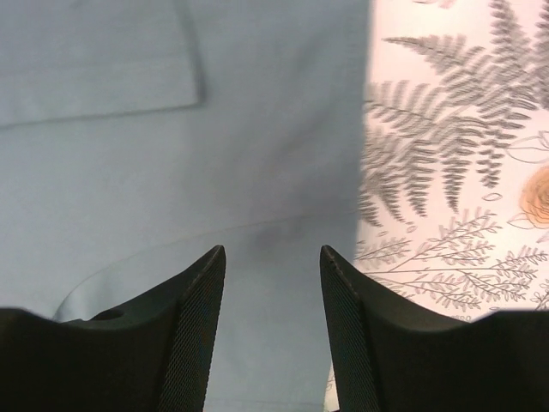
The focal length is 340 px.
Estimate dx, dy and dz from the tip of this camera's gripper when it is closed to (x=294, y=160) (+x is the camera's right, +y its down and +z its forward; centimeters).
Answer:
(1.2, -4.5, 2.9)

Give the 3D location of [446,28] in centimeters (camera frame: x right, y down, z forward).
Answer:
(7.7, -8.2, 15.0)

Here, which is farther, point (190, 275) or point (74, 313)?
point (74, 313)

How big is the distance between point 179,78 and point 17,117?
88 mm

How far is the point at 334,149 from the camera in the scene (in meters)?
0.176

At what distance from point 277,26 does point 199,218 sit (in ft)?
0.354

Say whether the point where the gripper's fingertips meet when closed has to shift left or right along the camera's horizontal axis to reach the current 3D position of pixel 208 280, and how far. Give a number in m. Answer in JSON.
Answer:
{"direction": "left", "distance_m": 0.020}

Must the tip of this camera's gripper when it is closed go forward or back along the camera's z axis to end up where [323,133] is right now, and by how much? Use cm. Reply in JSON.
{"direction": "forward", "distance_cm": 2.3}

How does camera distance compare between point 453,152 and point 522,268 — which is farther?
point 522,268

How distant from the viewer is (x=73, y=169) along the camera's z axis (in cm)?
18.4

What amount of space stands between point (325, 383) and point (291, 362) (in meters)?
0.035

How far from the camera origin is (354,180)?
0.183 m

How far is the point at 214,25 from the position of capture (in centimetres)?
15.0

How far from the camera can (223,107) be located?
16.7cm

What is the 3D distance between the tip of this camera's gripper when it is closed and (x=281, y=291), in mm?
77

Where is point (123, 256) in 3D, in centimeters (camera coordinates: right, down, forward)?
(-9.4, 2.9, 20.9)

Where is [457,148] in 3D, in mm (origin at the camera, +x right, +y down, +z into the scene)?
(95, -32, 174)

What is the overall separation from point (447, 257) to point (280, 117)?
0.432 ft

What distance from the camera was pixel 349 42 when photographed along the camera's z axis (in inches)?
6.05

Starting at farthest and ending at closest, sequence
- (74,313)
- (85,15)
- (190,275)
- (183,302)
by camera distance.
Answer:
(74,313)
(85,15)
(190,275)
(183,302)

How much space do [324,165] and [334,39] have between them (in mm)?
60

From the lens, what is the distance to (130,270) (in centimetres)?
21.4

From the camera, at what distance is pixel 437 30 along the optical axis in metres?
0.151

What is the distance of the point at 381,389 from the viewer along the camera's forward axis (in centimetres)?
6.4

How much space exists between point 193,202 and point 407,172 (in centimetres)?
11.8

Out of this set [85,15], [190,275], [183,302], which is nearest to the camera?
[183,302]

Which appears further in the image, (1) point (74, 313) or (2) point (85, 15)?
(1) point (74, 313)
